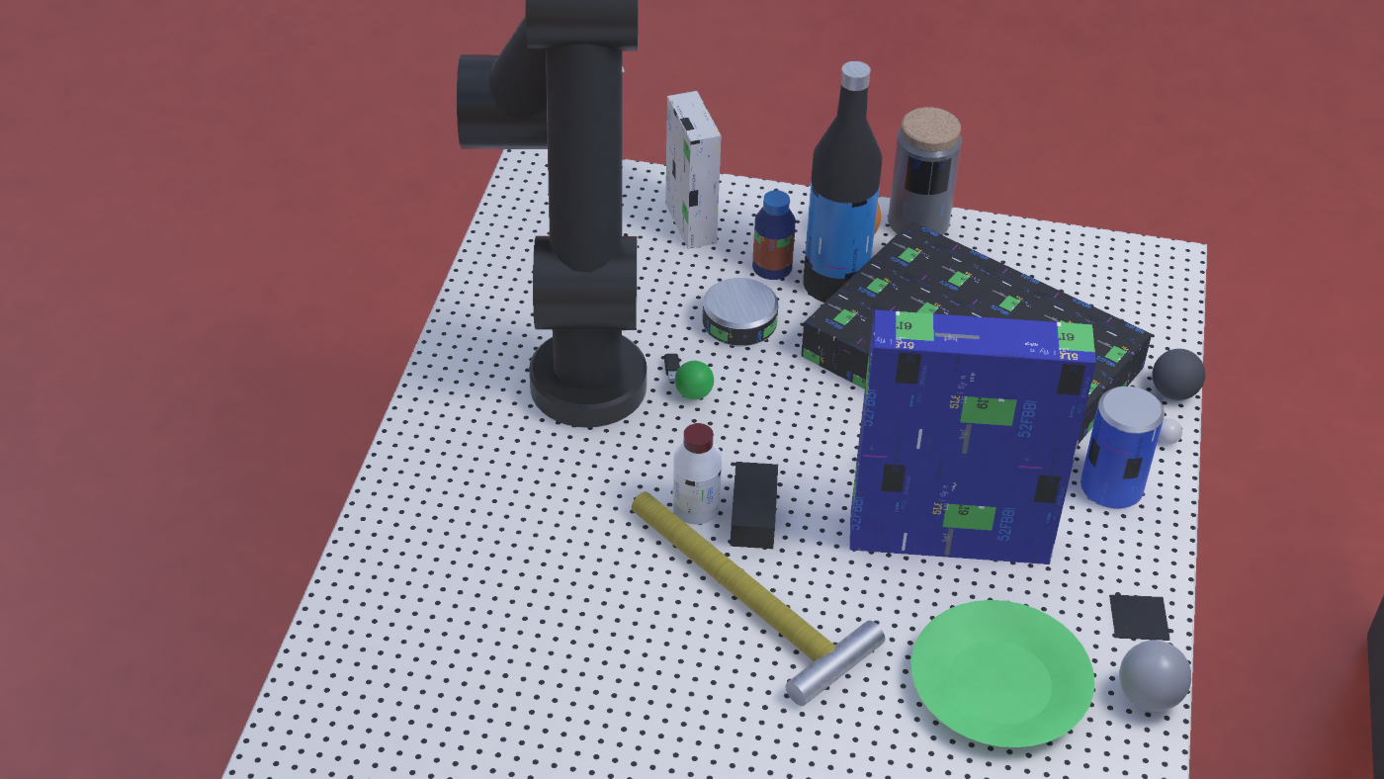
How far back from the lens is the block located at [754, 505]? From where the picture was taken, the block located at [754, 505] is about 2.01 m away.
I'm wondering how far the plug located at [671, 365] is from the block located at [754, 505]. The straight-line distance between the block located at [754, 505] and the plug located at [671, 365] is 0.24 m.
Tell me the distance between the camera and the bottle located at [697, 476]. The scene depth at the bottle located at [697, 476] is 1.98 m.
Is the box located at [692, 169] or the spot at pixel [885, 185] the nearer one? Of the box located at [692, 169] and the spot at pixel [885, 185], the one in front from the camera's view is the box located at [692, 169].
